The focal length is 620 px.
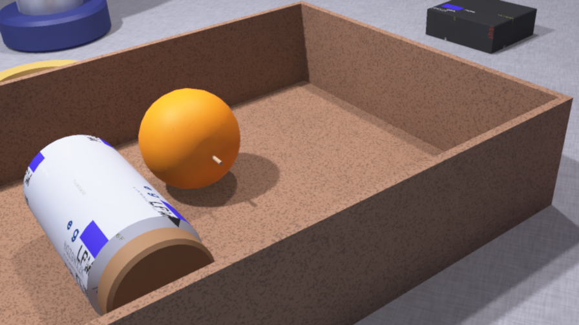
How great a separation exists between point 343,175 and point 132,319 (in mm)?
229

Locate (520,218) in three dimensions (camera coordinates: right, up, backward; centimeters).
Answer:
(14.0, -3.4, -37.9)

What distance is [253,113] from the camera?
521 millimetres

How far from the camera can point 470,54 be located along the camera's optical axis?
2.009 ft

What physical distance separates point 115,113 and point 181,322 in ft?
0.87

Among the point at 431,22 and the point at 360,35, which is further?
the point at 431,22

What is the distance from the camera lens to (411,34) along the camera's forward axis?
66.8 cm

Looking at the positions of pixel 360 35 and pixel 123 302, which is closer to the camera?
pixel 123 302

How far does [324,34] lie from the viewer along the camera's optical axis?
52.3 cm

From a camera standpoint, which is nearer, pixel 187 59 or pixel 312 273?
pixel 312 273

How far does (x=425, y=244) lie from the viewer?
328mm

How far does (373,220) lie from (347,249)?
0.02m

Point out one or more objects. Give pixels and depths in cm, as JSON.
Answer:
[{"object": "box", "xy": [481, 23], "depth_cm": 60.5}, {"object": "jar", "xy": [109, 222], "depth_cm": 29.8}]

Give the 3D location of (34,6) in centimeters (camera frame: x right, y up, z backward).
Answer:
(-27.6, 16.9, -67.5)

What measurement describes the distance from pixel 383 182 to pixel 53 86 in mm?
263

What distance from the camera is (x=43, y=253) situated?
376 millimetres

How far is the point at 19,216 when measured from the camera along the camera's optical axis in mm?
411

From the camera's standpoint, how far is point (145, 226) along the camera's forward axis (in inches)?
11.63
